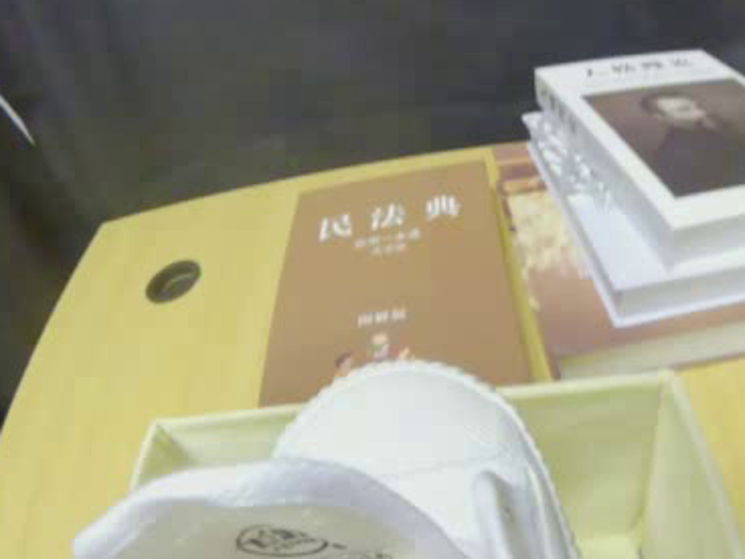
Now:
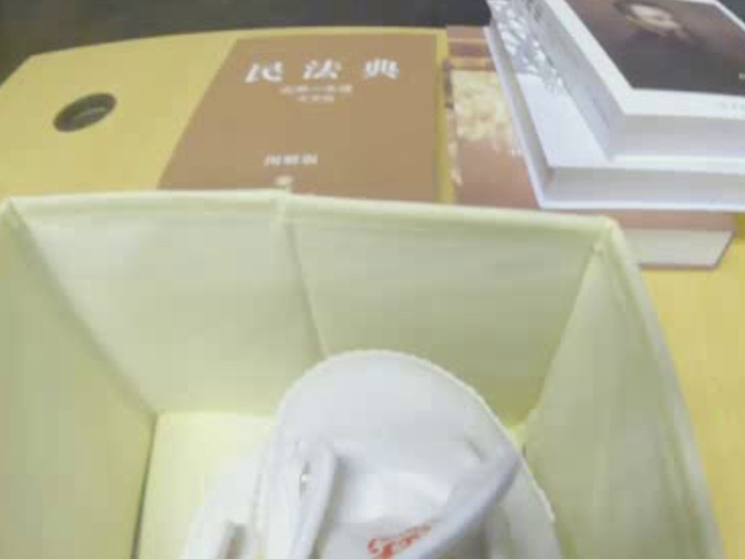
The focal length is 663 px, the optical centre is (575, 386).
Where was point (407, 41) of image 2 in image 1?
[459, 171]
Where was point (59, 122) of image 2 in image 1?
[152, 293]
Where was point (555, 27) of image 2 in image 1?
[591, 140]
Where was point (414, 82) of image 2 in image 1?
[474, 215]
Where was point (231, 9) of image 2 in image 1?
[285, 151]
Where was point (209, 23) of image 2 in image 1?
[268, 171]
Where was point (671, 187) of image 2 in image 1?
[732, 281]
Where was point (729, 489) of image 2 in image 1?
out of view
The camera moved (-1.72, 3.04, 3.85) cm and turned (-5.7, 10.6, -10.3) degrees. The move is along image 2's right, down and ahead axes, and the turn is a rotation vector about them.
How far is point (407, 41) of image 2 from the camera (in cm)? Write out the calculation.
In image 1: (459, 171)
Lens distortion: too large to triangulate
Depth by eye ≈ 45.7 cm
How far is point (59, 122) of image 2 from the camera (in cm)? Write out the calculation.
In image 1: (152, 293)
Lens distortion: too large to triangulate
Depth by eye ≈ 39.3 cm
